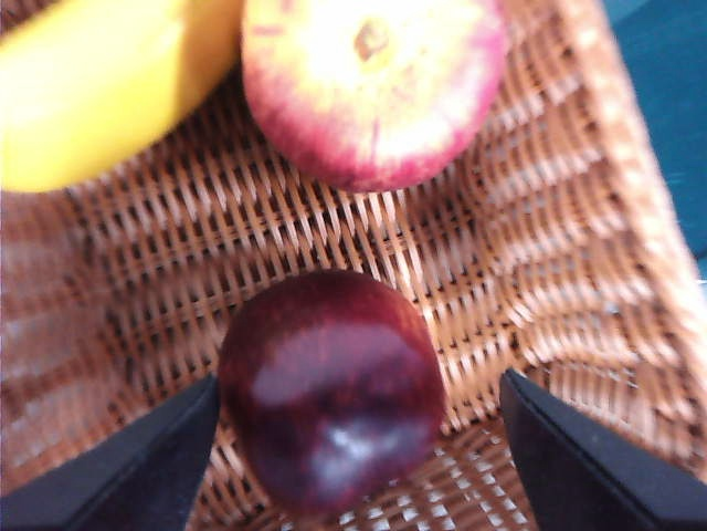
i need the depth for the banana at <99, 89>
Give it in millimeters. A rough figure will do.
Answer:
124 mm, roughly.
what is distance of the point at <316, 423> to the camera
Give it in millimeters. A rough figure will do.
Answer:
117 mm or so.
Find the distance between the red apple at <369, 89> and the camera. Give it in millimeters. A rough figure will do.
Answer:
It's about 118 mm away.
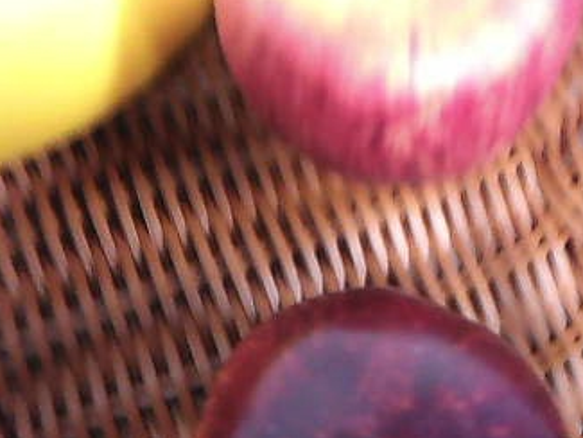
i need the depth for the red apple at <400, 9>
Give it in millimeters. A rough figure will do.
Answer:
134 mm, roughly.
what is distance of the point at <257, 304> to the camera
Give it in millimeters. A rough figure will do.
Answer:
183 mm or so.
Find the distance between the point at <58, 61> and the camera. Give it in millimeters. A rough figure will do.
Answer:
It's about 155 mm away.
